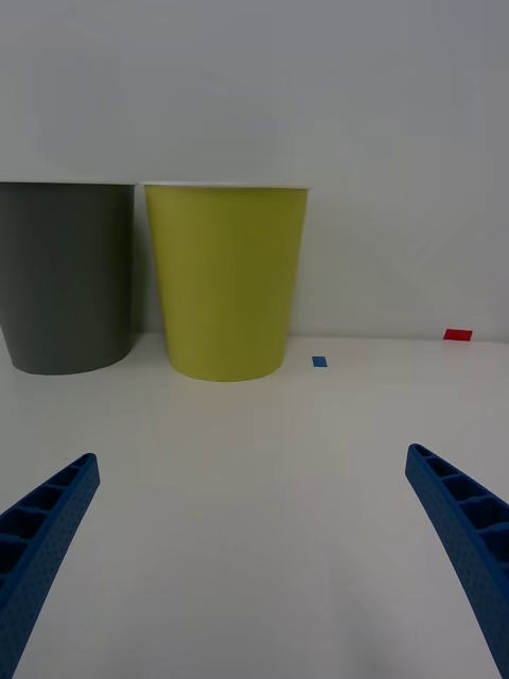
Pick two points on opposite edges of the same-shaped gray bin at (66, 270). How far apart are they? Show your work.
True span ≈ 22.6 cm
Edges: (66, 184), (66, 372)
Span in the image = 372 - 184 = 188 px
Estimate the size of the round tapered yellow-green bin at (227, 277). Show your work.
True span ≈ 22.6 cm
Edges: (223, 380), (226, 185)
Span in the image = √((226 - 223)² + (380 - 185)²) = 195 px
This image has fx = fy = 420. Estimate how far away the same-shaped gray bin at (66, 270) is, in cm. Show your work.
Depth = focal length × true span / span in the image = 420 × 22.6 / 188 = 50.5 cm
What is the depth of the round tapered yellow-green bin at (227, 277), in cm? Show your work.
Depth = focal length × true span / span in the image = 420 × 22.6 / 195 = 48.7 cm
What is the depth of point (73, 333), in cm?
50.3
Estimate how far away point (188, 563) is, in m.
0.263
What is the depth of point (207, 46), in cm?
53.2
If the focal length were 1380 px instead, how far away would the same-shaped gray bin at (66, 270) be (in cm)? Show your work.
Depth = focal length × true span / span in the image = 1380 × 22.6 / 188 = 165.9 cm
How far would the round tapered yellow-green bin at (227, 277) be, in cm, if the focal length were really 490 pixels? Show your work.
Depth = focal length × true span / span in the image = 490 × 22.6 / 195 = 56.8 cm
